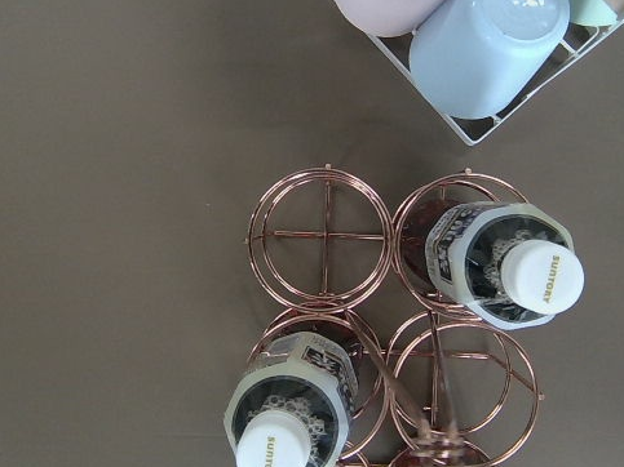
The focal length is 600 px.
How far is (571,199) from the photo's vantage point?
1.513ft

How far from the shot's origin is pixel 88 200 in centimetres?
48.3

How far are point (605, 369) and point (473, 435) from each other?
0.373 feet

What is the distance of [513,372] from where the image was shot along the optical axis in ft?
1.518

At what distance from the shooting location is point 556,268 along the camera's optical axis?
0.256m

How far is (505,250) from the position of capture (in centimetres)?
28.1

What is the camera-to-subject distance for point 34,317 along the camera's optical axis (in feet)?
1.598

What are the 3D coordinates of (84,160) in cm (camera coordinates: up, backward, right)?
(5.8, -48.2, -18.1)

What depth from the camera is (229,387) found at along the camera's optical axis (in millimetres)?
479

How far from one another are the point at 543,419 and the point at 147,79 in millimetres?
409

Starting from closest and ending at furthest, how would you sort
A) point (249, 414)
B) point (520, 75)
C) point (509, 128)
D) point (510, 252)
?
point (510, 252)
point (249, 414)
point (520, 75)
point (509, 128)

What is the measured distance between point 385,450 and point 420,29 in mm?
316

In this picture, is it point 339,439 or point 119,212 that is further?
point 119,212

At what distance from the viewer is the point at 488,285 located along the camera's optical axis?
29.0 cm

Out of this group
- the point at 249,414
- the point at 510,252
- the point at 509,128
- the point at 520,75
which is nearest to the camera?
the point at 510,252

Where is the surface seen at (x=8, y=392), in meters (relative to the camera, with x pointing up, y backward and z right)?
(-0.127, -0.489, -0.241)

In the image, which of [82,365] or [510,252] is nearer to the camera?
[510,252]

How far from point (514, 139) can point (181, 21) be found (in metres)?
0.280

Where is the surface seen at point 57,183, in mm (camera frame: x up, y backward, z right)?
(40, -484, -203)

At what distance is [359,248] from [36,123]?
10.89 inches

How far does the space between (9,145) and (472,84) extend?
364 millimetres

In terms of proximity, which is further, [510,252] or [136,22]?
[136,22]

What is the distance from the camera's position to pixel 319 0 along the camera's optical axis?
1.540 ft
